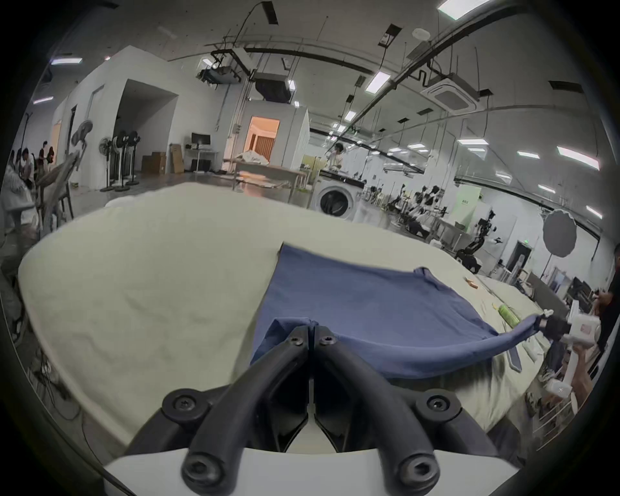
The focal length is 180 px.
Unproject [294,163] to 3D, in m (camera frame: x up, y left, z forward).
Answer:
(3.345, 0.648, 6.725)

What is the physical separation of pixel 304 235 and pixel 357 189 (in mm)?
1679

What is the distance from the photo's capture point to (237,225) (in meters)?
0.620

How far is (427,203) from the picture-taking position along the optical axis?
14.661 feet

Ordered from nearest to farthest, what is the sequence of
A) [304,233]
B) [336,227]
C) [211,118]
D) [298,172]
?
[304,233]
[336,227]
[298,172]
[211,118]

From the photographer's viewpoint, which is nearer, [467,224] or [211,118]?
[467,224]

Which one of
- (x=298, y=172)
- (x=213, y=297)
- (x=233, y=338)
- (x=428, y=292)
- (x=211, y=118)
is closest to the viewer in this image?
(x=233, y=338)

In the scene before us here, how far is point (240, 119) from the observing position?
216.10 inches

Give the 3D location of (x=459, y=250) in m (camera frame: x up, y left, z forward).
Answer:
(-0.059, -3.608, 3.482)

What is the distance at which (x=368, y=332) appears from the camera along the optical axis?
0.319 meters

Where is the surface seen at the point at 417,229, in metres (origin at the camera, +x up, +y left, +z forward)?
(0.521, -3.000, 4.577)

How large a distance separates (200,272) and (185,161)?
6.260m

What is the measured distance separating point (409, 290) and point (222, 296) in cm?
49.0

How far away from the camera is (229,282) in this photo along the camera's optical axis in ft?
1.149

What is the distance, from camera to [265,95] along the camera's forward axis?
4.815 metres

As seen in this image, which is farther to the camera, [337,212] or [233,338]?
[337,212]

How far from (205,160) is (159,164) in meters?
1.660

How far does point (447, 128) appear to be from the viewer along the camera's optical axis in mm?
4959

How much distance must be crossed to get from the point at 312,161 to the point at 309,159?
0.609 ft

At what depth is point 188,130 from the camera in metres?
4.031

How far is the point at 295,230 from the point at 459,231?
549.6cm

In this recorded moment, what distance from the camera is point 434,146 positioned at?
18.644ft
